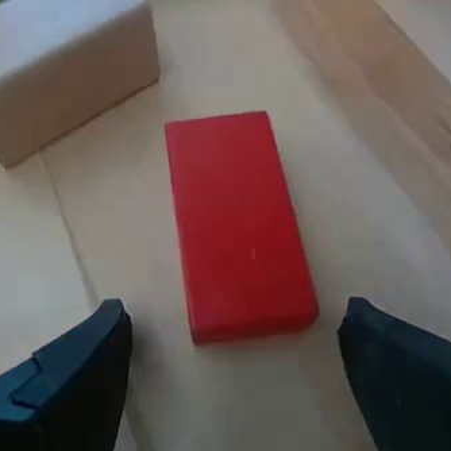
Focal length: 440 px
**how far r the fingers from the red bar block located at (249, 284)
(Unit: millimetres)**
13 mm

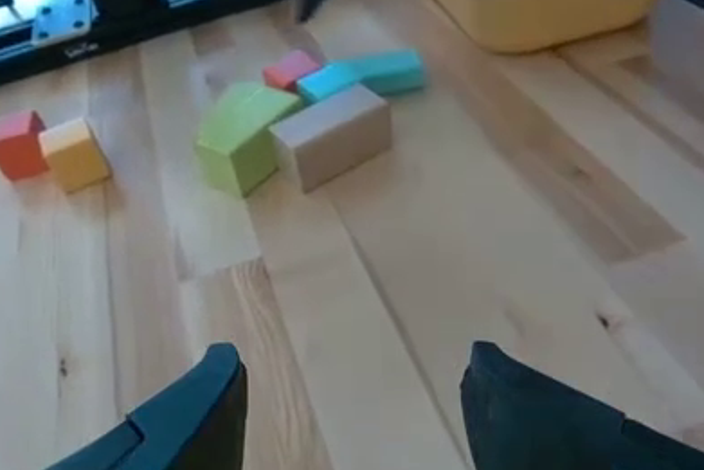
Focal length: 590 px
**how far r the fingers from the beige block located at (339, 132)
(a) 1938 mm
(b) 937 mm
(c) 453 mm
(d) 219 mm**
(d) 219 mm

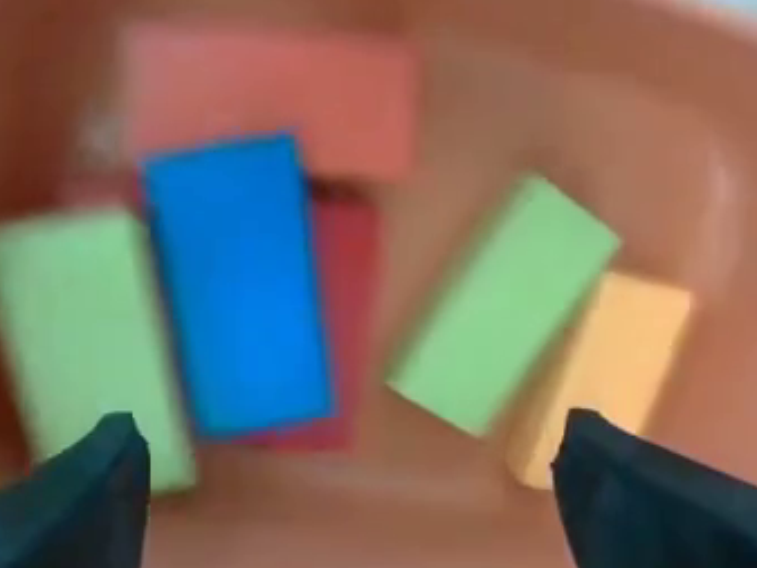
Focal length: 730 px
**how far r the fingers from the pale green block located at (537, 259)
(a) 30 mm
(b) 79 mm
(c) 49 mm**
(b) 79 mm

